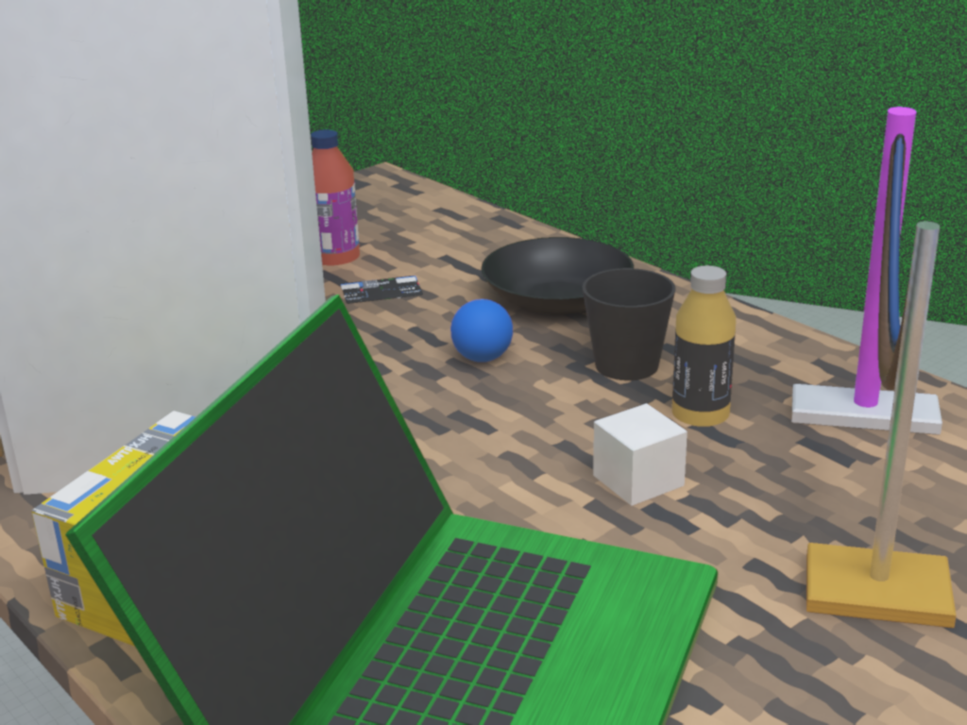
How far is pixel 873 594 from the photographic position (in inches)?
37.60

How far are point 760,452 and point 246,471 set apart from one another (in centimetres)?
48.9

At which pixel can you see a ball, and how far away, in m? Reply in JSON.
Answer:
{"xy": [482, 330], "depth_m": 1.280}

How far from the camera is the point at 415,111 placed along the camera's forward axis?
367.0 cm

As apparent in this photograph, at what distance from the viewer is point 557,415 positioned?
1222mm

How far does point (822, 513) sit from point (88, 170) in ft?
2.10

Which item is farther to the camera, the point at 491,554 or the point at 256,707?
the point at 491,554

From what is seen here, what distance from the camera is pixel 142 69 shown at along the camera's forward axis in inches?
38.25

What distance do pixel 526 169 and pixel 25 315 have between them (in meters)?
2.66

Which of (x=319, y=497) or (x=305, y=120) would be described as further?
(x=305, y=120)

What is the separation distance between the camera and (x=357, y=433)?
98.5 centimetres

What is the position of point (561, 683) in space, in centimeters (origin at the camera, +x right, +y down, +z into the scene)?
(5.2, 21.5, 88.5)

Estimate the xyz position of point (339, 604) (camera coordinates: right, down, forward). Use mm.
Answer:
(-100, 168, 918)

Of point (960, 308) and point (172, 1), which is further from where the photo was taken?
point (960, 308)

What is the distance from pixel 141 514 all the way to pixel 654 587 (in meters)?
0.39

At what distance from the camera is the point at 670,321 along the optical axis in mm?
1388

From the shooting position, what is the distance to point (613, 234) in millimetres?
3611

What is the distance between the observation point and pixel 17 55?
95.8cm

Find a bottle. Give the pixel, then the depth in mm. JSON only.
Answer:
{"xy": [704, 351], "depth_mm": 1162}
